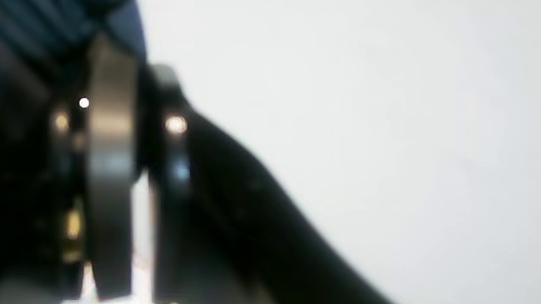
What distance separates the point at x=336, y=142 from the camera?
Answer:
I'd estimate 18.6 in.
Need depth of the point at x=442, y=244 from the camera.
Answer:
Depth: 19.3 in.
How far into the scene is the point at x=398, y=84, counting from the camera?
Answer:
Approximately 17.1 in.
Give me the range from the camera to the point at x=433, y=181.
Answer:
Around 18.3 in.
How far is the point at x=427, y=34 from where the picture was taken?
Answer:
Roughly 16.4 in.
Is the point at x=412, y=143 less than 40 in away from where the picture was taken? True or false?
Answer:
true
